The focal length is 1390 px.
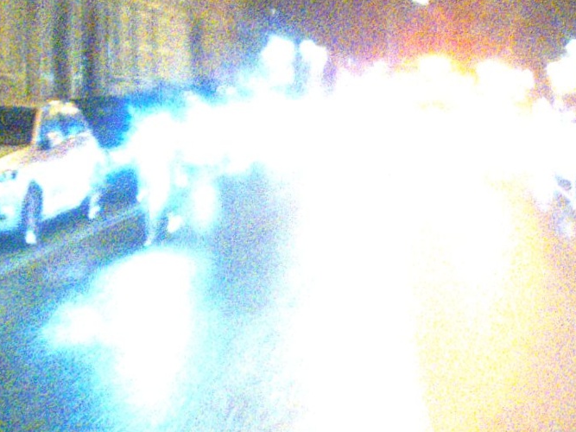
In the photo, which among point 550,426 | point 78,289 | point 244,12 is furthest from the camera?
point 244,12

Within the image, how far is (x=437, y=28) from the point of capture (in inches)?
2991

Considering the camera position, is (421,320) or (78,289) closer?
(421,320)

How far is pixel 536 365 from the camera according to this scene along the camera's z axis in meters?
8.26

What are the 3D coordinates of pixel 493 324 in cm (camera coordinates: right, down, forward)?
(140, 71, 950)

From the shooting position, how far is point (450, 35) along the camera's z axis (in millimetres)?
75884

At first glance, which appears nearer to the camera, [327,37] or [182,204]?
[182,204]

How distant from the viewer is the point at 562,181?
2303 cm

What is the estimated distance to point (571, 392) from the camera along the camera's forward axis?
24.6ft

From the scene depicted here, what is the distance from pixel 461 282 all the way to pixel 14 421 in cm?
518

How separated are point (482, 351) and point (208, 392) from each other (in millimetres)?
1883

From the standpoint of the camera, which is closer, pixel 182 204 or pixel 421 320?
pixel 421 320

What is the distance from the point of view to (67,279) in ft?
40.9

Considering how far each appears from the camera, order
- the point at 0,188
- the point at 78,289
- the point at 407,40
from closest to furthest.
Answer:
the point at 78,289 < the point at 0,188 < the point at 407,40

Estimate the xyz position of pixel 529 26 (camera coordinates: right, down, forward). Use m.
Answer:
(11.66, -8.72, 66.46)

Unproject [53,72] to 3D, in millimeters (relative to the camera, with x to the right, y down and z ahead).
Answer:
(-5678, -3379, 35038)

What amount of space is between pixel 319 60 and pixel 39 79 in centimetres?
3369

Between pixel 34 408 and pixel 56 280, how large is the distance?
5.24 metres

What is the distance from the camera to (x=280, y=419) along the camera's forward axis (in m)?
7.27

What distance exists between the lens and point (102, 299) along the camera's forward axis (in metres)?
11.4

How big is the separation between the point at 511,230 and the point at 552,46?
171ft

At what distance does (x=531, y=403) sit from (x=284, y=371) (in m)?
1.47

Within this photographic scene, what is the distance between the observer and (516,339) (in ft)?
29.8
